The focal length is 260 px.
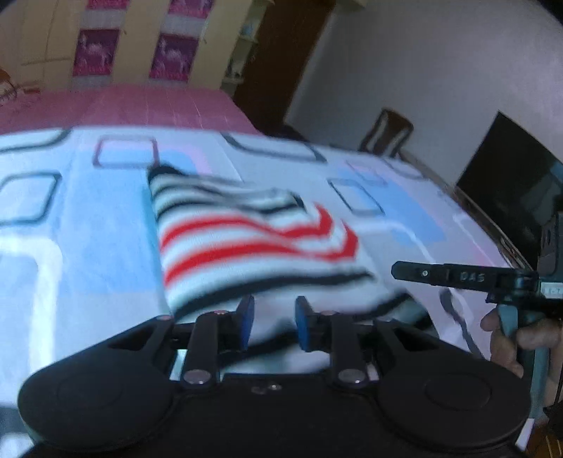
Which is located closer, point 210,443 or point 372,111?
point 210,443

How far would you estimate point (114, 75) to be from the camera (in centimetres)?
152.0

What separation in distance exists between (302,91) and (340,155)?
8.936ft

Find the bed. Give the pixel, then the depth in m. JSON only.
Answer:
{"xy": [88, 240], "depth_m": 0.205}

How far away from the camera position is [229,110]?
138.8 cm

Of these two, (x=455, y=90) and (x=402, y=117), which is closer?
(x=455, y=90)

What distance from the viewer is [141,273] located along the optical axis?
0.21 m

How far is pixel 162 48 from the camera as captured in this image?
1.58 m

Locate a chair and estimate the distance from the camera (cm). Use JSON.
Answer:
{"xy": [387, 134], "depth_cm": 199.7}

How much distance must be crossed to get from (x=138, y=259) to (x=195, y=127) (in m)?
1.00

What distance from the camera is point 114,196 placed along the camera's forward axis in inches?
10.39

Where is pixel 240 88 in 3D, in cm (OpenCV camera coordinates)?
(-37.3, -163.4, 250.4)

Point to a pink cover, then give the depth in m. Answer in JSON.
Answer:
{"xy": [140, 109], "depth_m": 1.051}

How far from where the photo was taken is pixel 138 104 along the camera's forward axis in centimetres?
109.3

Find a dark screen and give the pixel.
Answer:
(510, 186)

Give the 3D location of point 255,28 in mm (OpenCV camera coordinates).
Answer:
(-197, -2143, 2026)

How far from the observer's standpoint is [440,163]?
1.65 metres

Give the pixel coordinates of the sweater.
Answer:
(246, 240)

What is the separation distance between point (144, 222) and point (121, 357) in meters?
0.22

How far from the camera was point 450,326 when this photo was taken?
0.983ft

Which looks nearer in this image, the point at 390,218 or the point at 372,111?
the point at 390,218

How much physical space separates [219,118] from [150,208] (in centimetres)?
112.7
